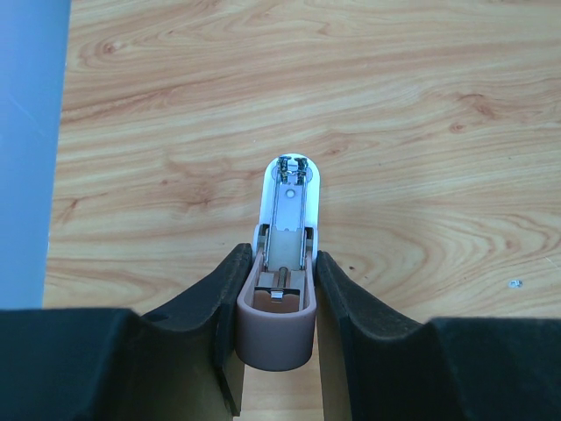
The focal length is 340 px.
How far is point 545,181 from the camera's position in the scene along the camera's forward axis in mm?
191

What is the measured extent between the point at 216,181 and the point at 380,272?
11.7 cm

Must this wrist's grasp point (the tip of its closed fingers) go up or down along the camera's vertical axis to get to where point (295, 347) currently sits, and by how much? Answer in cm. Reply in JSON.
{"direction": "down", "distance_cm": 1.7}

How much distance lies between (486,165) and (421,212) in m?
0.047

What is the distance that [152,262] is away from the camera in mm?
217

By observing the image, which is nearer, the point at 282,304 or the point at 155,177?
the point at 282,304

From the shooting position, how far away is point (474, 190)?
0.196 meters

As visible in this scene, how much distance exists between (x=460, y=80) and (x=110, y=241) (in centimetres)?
24.7

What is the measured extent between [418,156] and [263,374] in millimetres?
156

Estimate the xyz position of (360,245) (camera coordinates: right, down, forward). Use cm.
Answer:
(4.3, 1.8, 19.9)

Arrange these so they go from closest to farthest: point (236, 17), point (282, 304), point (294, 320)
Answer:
point (294, 320), point (282, 304), point (236, 17)

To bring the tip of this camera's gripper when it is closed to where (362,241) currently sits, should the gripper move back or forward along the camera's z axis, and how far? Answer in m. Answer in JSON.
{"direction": "forward", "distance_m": 0.050}

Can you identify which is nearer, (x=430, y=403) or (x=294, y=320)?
(x=430, y=403)

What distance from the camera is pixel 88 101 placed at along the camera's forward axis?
254 millimetres

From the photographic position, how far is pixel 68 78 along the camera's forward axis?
0.859ft

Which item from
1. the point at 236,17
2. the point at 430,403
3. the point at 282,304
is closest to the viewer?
the point at 430,403

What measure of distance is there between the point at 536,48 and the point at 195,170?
0.227 meters

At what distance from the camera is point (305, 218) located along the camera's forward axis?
15.0 centimetres

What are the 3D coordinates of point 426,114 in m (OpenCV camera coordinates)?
(0.087, -0.061, 0.210)

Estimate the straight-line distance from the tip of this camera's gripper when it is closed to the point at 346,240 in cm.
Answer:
6.3

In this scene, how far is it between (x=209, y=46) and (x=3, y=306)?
0.739ft

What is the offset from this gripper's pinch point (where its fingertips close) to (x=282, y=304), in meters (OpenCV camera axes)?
(0.000, 0.011, -0.039)

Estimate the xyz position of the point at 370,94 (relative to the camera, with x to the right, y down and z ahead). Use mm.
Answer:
(54, -77, 219)

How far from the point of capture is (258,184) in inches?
8.56

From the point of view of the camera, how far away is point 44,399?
1.15 inches

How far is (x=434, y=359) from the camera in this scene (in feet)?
0.104
